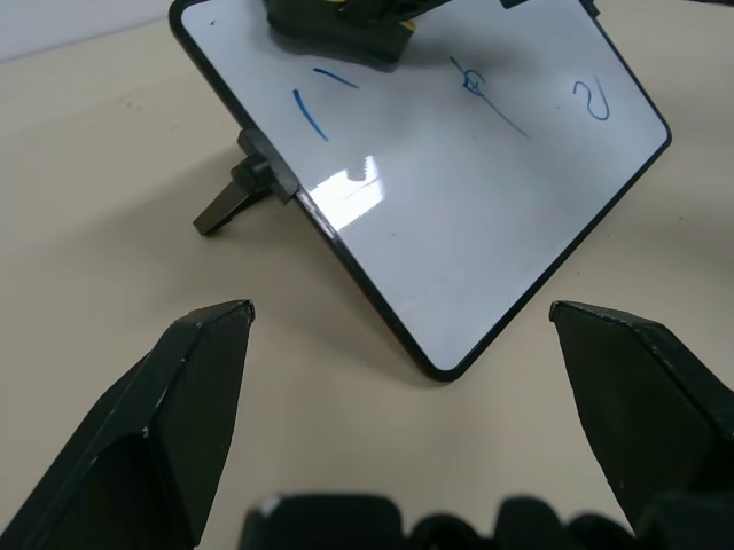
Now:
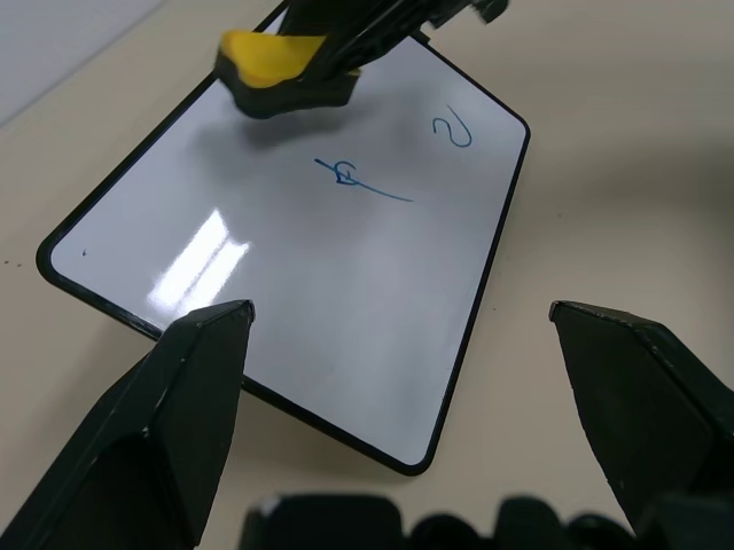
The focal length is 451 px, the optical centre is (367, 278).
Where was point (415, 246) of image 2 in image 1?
[518, 179]
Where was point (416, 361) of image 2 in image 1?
[480, 281]
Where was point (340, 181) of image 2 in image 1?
[466, 86]
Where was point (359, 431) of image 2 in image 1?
[398, 312]
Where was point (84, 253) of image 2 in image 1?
[211, 25]
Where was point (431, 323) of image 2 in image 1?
[508, 255]
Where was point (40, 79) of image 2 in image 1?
out of view
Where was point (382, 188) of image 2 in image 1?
[505, 113]
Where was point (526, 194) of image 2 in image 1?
[647, 192]
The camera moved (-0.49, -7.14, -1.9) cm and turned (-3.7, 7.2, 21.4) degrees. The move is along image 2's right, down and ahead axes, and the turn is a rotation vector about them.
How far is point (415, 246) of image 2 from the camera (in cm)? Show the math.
Same point in image 1: (518, 179)
Lens distortion: small
Corrected for the turn = (518, 179) rotated by (3.7, -7.2, -21.4) degrees = (410, 114)
Shift in y = 114 - 246 = -132 px
Pixels from centre = 114 - 278 = -164 px
Depth = (focal length × move down - pixels from centre × move ahead) / shift = (451 × (-7.14) - (-164) × (-1.9)) / (-132) = (-3220.14 - 311.6) / (-132) = -3531.74 / (-132) = 26.8 cm
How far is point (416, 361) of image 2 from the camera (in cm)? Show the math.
Same point in image 1: (480, 281)
Lens distortion: small
Corrected for the turn = (480, 281) rotated by (3.7, -7.2, -21.4) degrees = (411, 222)
Shift in y = 222 - 361 = -139 px
Pixels from centre = 222 - 278 = -56 px
Depth = (focal length × move down - pixels from centre × move ahead) / shift = (451 × (-7.14) - (-56) × (-1.9)) / (-139) = (-3220.14 - 106.4) / (-139) = -3326.54 / (-139) = 23.9 cm
